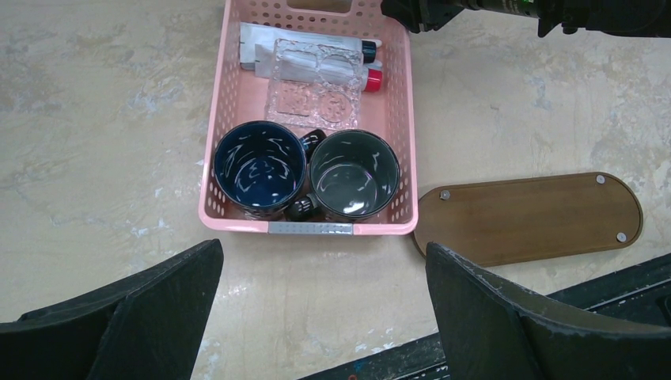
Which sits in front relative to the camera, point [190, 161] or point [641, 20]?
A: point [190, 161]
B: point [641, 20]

B: point [641, 20]

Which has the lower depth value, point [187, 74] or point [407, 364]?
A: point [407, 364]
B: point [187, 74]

A: point [407, 364]

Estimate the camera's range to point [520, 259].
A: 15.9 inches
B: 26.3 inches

A: 15.9 inches

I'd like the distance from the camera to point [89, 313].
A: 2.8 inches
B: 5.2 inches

A: 2.8 inches

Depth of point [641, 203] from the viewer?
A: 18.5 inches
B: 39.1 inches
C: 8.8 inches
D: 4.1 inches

A: 18.5 inches

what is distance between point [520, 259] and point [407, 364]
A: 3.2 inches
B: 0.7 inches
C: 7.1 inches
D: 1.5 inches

C: 7.1 inches

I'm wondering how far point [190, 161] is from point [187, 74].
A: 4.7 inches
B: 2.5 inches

A: 4.7 inches

